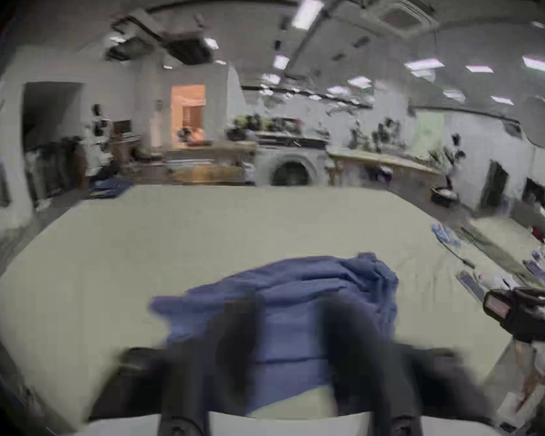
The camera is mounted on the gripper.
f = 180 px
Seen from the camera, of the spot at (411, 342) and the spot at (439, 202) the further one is the spot at (439, 202).
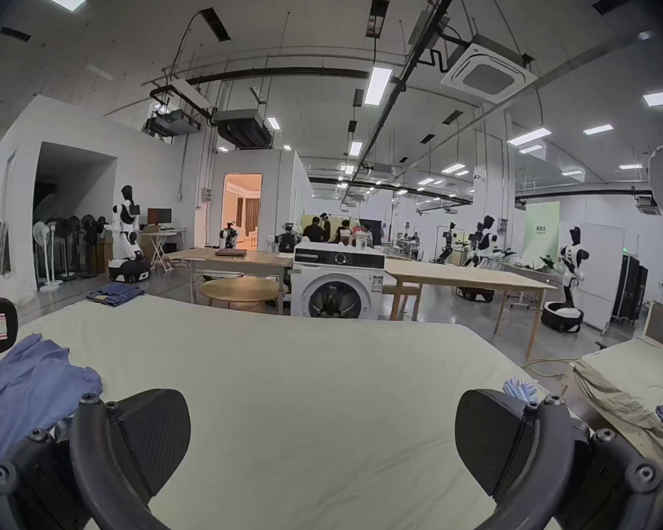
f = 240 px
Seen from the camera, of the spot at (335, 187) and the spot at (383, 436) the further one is the spot at (335, 187).
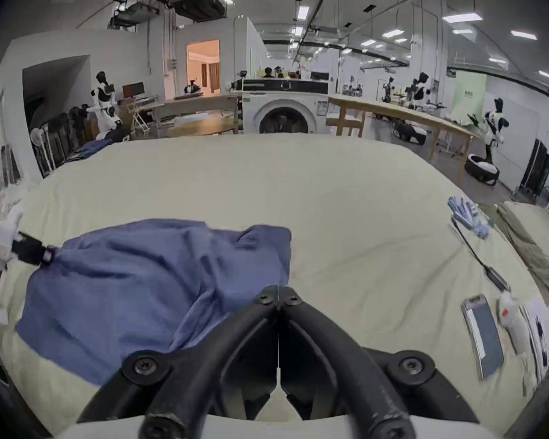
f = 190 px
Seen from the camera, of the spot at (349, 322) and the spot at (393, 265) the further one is the spot at (393, 265).
